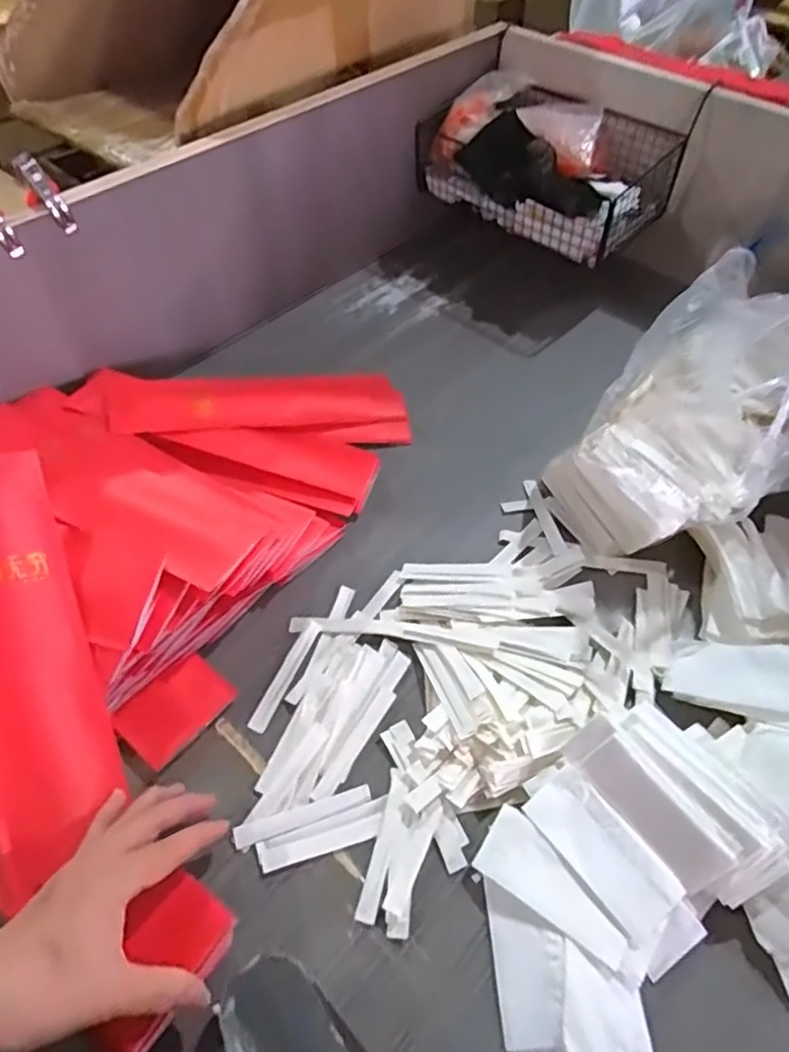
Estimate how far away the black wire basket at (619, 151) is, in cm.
73.8
